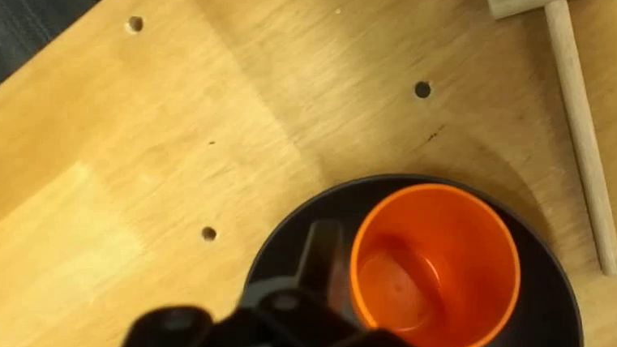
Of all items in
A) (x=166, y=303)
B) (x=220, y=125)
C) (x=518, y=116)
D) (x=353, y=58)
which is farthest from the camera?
(x=166, y=303)

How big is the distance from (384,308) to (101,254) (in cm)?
20.1

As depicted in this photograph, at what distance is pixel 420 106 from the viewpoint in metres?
0.33

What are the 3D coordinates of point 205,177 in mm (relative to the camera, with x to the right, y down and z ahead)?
(-62, 3, 378)

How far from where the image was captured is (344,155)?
35.1cm

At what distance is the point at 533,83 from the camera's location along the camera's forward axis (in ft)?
1.03

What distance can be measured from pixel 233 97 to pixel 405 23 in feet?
0.36

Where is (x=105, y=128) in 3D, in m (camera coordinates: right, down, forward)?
(-0.123, -0.028, 0.391)

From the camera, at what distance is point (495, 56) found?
31.8 centimetres

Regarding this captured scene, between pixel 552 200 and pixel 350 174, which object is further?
pixel 350 174

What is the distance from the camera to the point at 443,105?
1.083ft

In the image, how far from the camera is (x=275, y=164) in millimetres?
364

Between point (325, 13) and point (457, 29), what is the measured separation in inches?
2.97

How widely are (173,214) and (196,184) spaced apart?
0.084ft

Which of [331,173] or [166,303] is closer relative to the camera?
[331,173]

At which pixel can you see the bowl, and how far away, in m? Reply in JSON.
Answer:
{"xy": [549, 298], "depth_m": 0.282}

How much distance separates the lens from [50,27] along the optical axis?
1305mm

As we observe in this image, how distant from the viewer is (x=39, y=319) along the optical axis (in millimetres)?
428

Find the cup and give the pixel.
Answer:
(439, 262)
